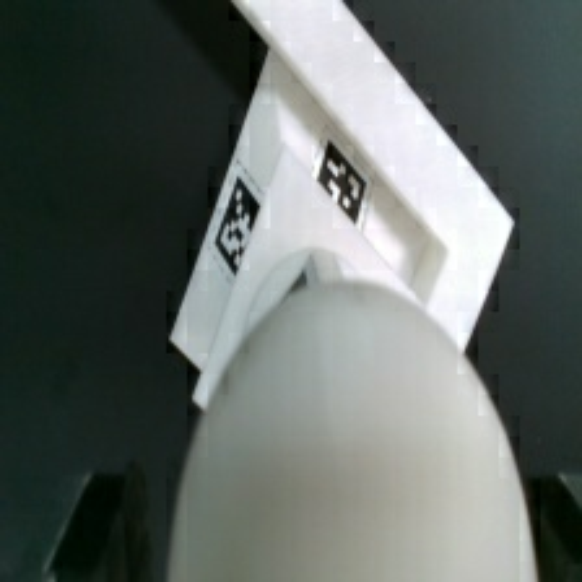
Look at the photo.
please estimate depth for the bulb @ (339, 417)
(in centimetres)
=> 7.1 centimeters
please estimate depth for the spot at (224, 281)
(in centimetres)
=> 18.2 centimeters
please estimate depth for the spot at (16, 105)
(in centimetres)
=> 18.2 centimeters
